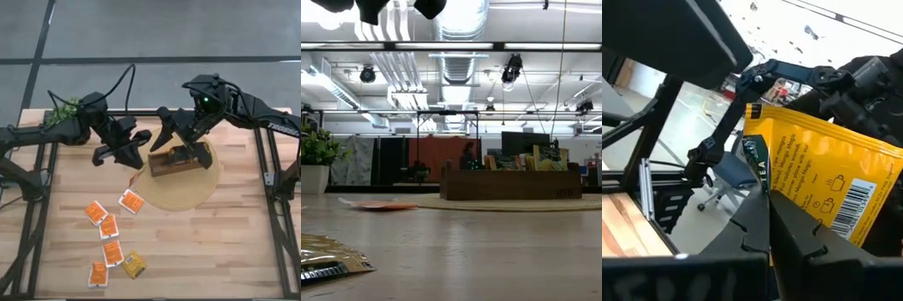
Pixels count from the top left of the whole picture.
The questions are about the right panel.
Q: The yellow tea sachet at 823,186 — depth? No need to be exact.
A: 12 cm
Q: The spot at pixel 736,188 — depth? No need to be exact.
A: 234 cm
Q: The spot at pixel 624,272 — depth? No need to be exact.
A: 4 cm
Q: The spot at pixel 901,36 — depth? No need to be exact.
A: 333 cm
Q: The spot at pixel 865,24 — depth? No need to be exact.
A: 343 cm
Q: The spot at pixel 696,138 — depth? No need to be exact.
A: 371 cm
